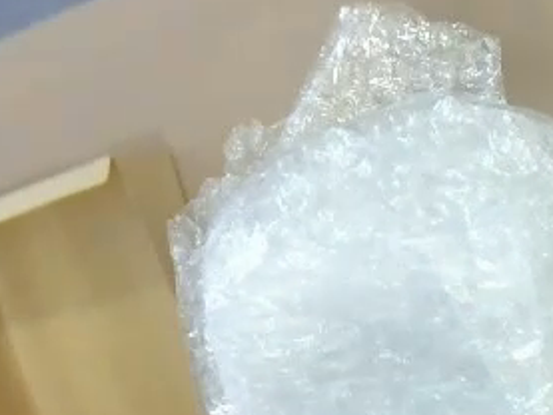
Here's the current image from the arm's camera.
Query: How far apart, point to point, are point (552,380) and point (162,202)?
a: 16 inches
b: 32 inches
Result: a
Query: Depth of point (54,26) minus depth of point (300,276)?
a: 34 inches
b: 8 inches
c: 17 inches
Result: c
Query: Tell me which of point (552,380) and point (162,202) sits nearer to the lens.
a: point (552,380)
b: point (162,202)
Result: a
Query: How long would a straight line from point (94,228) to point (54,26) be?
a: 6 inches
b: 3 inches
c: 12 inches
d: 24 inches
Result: a
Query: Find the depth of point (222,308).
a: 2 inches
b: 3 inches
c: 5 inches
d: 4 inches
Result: d
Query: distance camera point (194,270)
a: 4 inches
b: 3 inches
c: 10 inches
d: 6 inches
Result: a
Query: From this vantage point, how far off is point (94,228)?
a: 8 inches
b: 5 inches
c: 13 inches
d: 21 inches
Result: d
